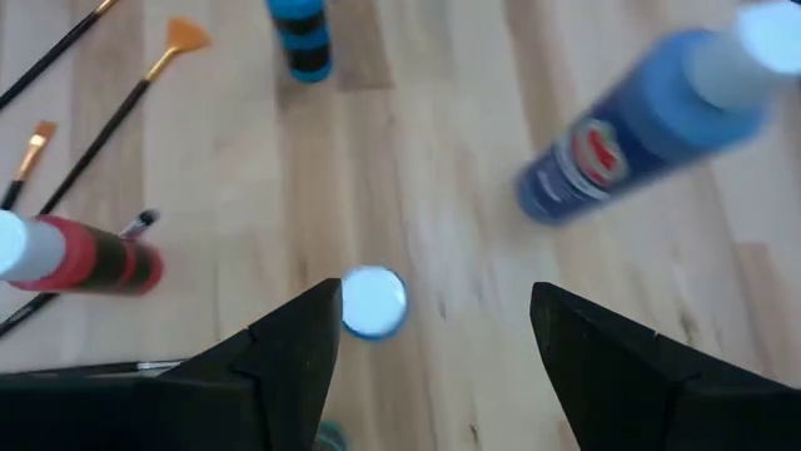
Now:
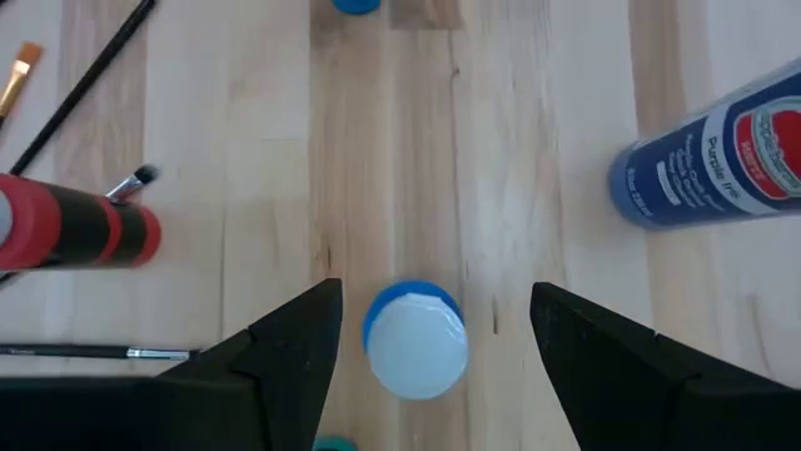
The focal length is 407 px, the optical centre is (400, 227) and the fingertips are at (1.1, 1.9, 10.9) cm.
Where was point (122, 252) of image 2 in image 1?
[132, 280]
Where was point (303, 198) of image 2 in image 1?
[279, 229]
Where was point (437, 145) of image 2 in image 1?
[383, 179]
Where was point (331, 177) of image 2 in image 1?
[300, 210]
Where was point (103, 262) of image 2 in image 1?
[117, 289]
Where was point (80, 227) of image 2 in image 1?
[108, 256]
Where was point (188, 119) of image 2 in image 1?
[181, 172]
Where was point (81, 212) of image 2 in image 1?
[108, 244]
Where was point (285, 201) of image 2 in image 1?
[265, 232]
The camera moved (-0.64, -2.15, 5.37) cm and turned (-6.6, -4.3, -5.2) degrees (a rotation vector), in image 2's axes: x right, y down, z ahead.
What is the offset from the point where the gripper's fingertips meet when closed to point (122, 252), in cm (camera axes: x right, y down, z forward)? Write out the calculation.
Match in image 1: (132, 280)
Lens distortion: small
With the camera's turn undone = (132, 280) rotated by (6.6, 4.3, 5.2) degrees = (174, 210)
Disparity in x = 174 - 122 = 52 px
Pixels from centre = 174 - 400 = -226 px
Depth = (focal length · move right - pixels from centre · move ahead) / disparity = (407 · (-0.64) - (-226) · 5.37) / 52 = (-260.48 - (-1213.62)) / 52 = 953.14 / 52 = 18.3 cm
Right of the camera ≈ -12.7 cm
Down from the camera ≈ 1.1 cm
Offset = (right, down, depth) - fingertips = (-12.7, 1.1, 18.3) - (1.1, 1.9, 10.9) = (-13.8, -0.8, 7.4) cm
Between the fingers? no
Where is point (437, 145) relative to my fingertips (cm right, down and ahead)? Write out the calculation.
Match in image 1: (383, 179)
Lens distortion: small
With the camera's turn undone = (383, 179) rotated by (6.6, 4.3, 5.2) degrees = (420, 131)
Disparity in x = 420 - 437 = -17 px
Pixels from centre = 420 - 400 = 20 px
Depth = (focal length · move right - pixels from centre · move ahead) / disparity = (407 · (-0.64) - 20 · 5.37) / (-17) = (-260.48 - 107.4) / (-17) = -367.88 / (-17) = 21.6 cm
Right of the camera = (x - centre x) · depth / focal length = (437 - 400) · 21.6 / 407 = 2.0 cm
Down from the camera = (y - centre y) · depth / focal length = (145 - 227) · 21.6 / 407 = -4.4 cm
Offset = (right, down, depth) - fingertips = (2.0, -4.4, 21.6) - (1.1, 1.9, 10.9) = (0.9, -6.3, 10.7) cm
Between the fingers? no
